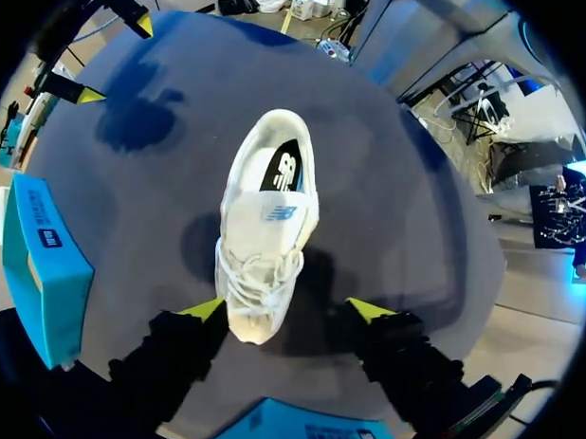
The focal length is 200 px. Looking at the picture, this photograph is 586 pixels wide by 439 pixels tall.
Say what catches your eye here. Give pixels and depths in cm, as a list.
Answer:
- lighter blue-grey (403, 230): 31.9 cm

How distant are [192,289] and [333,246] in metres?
0.223

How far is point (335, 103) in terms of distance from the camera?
31.7 cm

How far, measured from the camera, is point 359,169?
31.3 centimetres

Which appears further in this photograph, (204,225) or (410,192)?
(410,192)

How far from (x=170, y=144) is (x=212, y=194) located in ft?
0.401

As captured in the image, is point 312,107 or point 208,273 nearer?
point 208,273

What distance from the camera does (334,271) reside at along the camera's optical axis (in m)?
0.295

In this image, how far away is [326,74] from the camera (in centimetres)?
32.0

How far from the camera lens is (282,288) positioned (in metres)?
0.194

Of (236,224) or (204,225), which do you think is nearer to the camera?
(236,224)

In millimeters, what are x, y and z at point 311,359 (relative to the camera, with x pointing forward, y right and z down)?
(279, 33, 237)

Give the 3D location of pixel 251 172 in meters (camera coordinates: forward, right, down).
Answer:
(0.222, -0.047, -0.054)

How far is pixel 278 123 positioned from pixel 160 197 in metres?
0.213

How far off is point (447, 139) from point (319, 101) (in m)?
1.793

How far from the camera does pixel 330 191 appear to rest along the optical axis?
0.302 m

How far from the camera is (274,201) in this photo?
19.9cm

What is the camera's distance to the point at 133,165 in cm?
25.6
